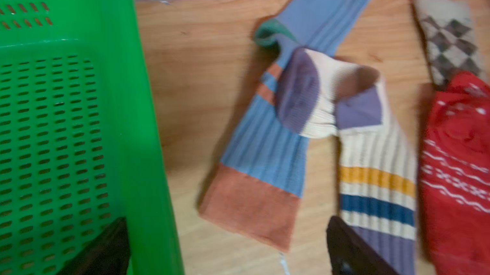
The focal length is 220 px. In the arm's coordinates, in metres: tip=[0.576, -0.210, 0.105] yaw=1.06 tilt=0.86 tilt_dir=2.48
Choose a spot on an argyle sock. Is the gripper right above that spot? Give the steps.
Argyle sock: pixel (443, 15)
Where the gripper would land: (210, 215)
Error right in the image: about 0.285 m
Error up in the image: about 0.207 m
Image right, in the arm's axes = (cos(yaw), sin(yaw)) = (cos(1.06), sin(1.06)) = (0.489, 0.872)
Image up, in the arm's axes = (-sin(yaw), cos(yaw)) = (-0.872, 0.489)
Move = error right * image right + error up * image up = 0.285 * (0.489, 0.872) + 0.207 * (-0.872, 0.489) = (-0.041, 0.350) m
Target = tip + move = (0.576, -0.210) + (-0.041, 0.350) = (0.535, 0.140) m
Length of the move = sqrt((-0.041)^2 + 0.350^2) = 0.352 m
Lined up (within 0.02 m)? 0.352 >= 0.02, so no
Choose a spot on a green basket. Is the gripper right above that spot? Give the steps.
Green basket: pixel (37, 149)
Where the gripper would land: (210, 215)
Error right in the image: about -0.117 m
Error up in the image: about 0.040 m
Image right, in the arm's axes = (cos(yaw), sin(yaw)) = (cos(1.06), sin(1.06)) = (0.489, 0.872)
Image up, in the arm's axes = (-sin(yaw), cos(yaw)) = (-0.872, 0.489)
Move = error right * image right + error up * image up = -0.117 * (0.489, 0.872) + 0.040 * (-0.872, 0.489) = (-0.092, -0.082) m
Target = tip + move = (0.576, -0.210) + (-0.092, -0.082) = (0.484, -0.292) m
Length of the move = sqrt((-0.092)^2 + (-0.082)^2) = 0.123 m
Lined up (within 0.02 m)? 0.123 >= 0.02, so no
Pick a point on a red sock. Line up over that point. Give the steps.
Red sock: pixel (480, 129)
Where the gripper would land: (210, 215)
Error right in the image: about 0.248 m
Error up in the image: about 0.065 m
Image right, in the arm's axes = (cos(yaw), sin(yaw)) = (cos(1.06), sin(1.06)) = (0.489, 0.872)
Image up, in the arm's axes = (-sin(yaw), cos(yaw)) = (-0.872, 0.489)
Move = error right * image right + error up * image up = 0.248 * (0.489, 0.872) + 0.065 * (-0.872, 0.489) = (0.065, 0.248) m
Target = tip + move = (0.576, -0.210) + (0.065, 0.248) = (0.641, 0.038) m
Length of the move = sqrt(0.065^2 + 0.248^2) = 0.256 m
Already lined up (within 0.02 m)? 0.256 >= 0.02, so no
